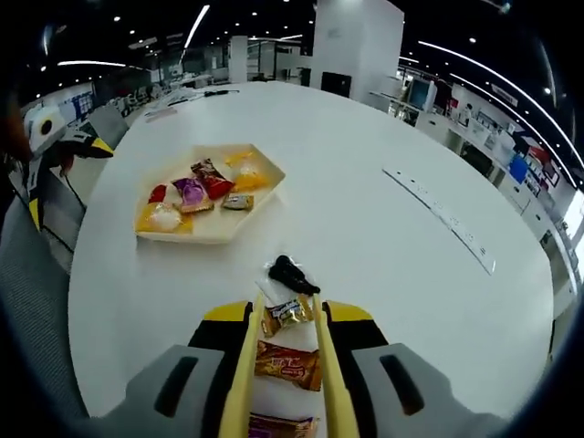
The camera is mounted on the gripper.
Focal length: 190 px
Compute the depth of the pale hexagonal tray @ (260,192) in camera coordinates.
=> The camera is 25.2 cm from the pale hexagonal tray @ (260,192).
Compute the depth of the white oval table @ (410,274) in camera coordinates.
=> The camera is 18.3 cm from the white oval table @ (410,274).
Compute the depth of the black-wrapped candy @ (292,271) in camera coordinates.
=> The camera is 17.3 cm from the black-wrapped candy @ (292,271).
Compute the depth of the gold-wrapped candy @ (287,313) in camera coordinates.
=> The camera is 14.5 cm from the gold-wrapped candy @ (287,313).
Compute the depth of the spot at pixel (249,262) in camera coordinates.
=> The camera is 18.7 cm from the spot at pixel (249,262).
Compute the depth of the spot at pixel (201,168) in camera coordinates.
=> The camera is 27.0 cm from the spot at pixel (201,168).
